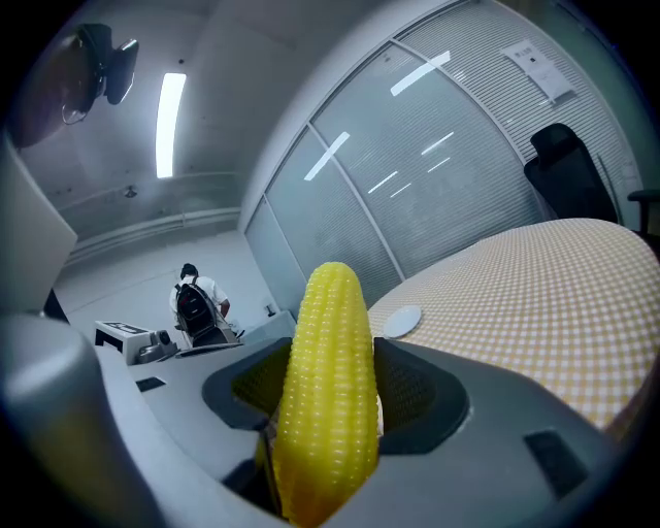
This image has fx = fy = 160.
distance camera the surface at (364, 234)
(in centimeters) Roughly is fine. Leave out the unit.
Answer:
122
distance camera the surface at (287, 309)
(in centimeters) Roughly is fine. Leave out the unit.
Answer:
241
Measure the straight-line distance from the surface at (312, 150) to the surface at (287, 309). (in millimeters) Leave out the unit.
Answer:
2198
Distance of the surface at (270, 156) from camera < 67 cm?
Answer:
no
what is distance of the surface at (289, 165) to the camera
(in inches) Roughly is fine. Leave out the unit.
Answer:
58
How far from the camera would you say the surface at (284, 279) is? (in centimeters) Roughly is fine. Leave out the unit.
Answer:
217
